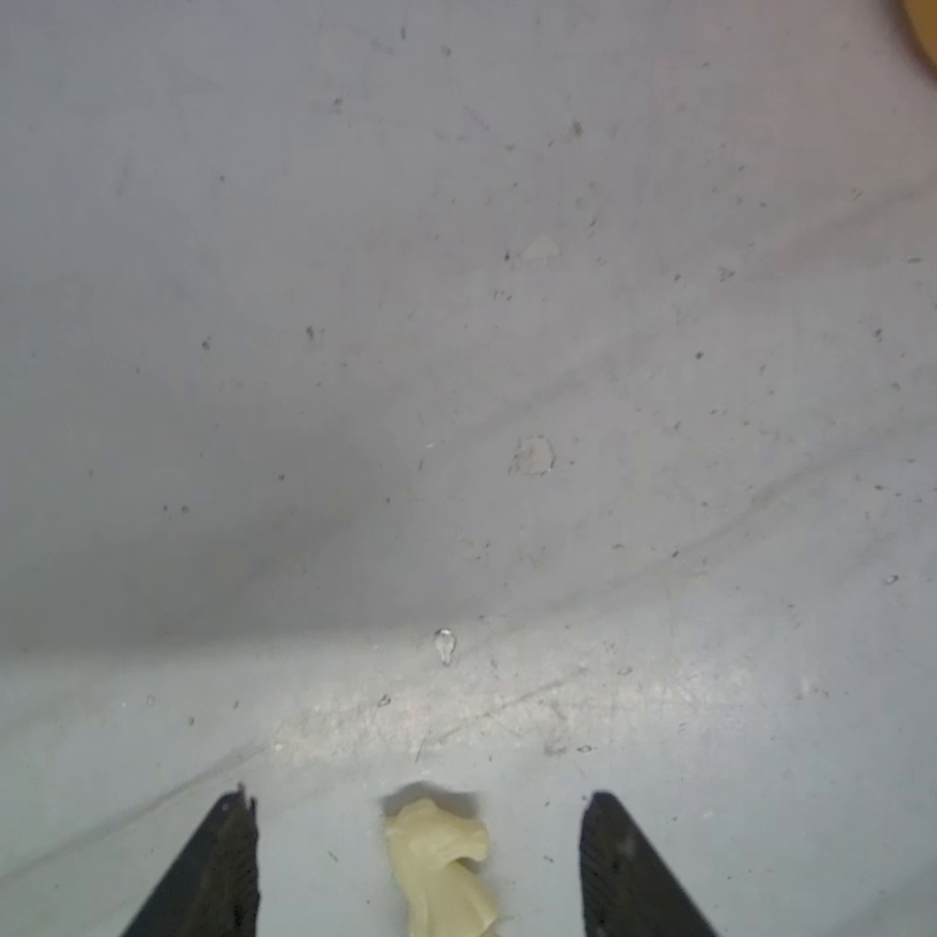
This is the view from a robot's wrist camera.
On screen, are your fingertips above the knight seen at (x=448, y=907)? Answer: yes
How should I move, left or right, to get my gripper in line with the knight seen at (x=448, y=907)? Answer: right
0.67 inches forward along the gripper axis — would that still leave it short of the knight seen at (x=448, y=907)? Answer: yes
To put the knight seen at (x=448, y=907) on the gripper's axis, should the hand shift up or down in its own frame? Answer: down
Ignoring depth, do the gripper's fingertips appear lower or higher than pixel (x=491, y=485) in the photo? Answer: lower
